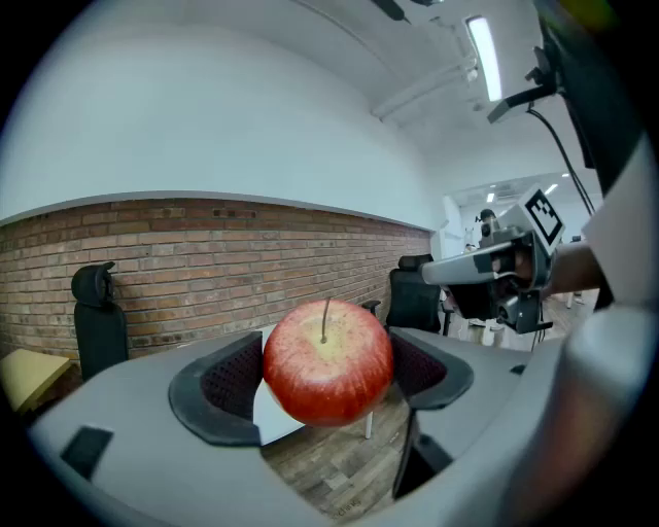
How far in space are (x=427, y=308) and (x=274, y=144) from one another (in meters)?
1.628

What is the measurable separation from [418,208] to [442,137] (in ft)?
6.497

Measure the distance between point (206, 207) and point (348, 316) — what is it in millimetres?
856

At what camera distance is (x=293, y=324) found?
0.074m

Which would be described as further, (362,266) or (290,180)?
(362,266)

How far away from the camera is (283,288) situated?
0.864 meters

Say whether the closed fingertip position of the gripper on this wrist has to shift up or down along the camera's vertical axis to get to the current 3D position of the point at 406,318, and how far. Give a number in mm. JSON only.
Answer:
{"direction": "down", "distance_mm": 465}

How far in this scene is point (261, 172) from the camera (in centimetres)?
66.0

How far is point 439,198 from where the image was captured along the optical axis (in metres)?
2.613

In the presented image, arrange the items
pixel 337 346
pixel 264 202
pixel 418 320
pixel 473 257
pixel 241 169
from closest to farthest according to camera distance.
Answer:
pixel 337 346 → pixel 473 257 → pixel 241 169 → pixel 264 202 → pixel 418 320

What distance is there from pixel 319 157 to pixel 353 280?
929 mm

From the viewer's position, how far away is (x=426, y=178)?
8.477 ft

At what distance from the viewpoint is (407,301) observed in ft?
4.356

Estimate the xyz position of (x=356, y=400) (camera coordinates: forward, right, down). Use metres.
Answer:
(0.052, 0.012, 0.059)

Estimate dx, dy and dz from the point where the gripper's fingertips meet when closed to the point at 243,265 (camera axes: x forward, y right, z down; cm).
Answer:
(62.2, -44.1, -3.6)

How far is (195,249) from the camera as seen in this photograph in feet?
1.920

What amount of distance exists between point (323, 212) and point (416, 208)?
1.582 m

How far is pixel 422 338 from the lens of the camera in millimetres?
62

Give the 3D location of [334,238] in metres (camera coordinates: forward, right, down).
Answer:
(1.124, 0.038, -0.171)

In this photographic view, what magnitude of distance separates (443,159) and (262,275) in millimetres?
3798

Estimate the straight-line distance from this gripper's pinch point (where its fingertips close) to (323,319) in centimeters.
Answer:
4.4

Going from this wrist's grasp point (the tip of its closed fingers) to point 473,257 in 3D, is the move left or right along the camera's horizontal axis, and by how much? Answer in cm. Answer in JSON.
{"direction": "right", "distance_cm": 12.2}

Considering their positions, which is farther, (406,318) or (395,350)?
(406,318)

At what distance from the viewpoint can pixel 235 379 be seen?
5.1 cm

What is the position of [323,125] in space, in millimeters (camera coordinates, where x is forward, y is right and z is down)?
(930, -37, -1010)

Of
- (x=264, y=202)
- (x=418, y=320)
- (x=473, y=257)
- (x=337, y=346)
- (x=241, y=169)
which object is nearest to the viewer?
(x=337, y=346)

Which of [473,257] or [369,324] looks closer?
[369,324]
